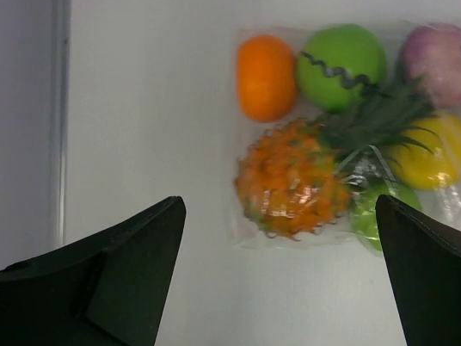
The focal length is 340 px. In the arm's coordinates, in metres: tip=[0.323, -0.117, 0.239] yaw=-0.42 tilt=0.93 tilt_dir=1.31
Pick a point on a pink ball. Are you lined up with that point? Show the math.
Pink ball: pixel (439, 52)
Going straight down, the gripper lands at: (313, 191)
Error right in the picture ≈ 0.103 m
Error up in the picture ≈ 0.115 m
Picture right, in the arm's axes = (cos(yaw), sin(yaw)) = (cos(-0.42), sin(-0.42)) = (0.913, -0.408)
Picture up, in the arm's axes = (-sin(yaw), cos(yaw)) = (0.408, 0.913)
Move = error right × picture right + error up × picture up = 0.103 × (0.913, -0.408) + 0.115 × (0.408, 0.913) = (0.141, 0.063) m
Target = tip + move = (0.323, -0.117) + (0.141, 0.063) = (0.464, -0.054) m
Distance to move = √(0.141² + 0.063²) = 0.154 m
Lined up (within 0.02 m)? 0.154 ≥ 0.02, so no
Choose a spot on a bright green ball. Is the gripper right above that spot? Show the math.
Bright green ball: pixel (350, 49)
Going straight down, the gripper lands at: (313, 191)
Error right in the picture ≈ 0.030 m
Error up in the picture ≈ 0.120 m
Picture right, in the arm's axes = (cos(yaw), sin(yaw)) = (cos(-0.42), sin(-0.42)) = (0.913, -0.408)
Picture up, in the arm's axes = (-sin(yaw), cos(yaw)) = (0.408, 0.913)
Move = error right × picture right + error up × picture up = 0.030 × (0.913, -0.408) + 0.120 × (0.408, 0.913) = (0.076, 0.097) m
Target = tip + move = (0.323, -0.117) + (0.076, 0.097) = (0.399, -0.020) m
Distance to move = √(0.076² + 0.097²) = 0.123 m
Lined up (within 0.02 m)? 0.123 ≥ 0.02, so no
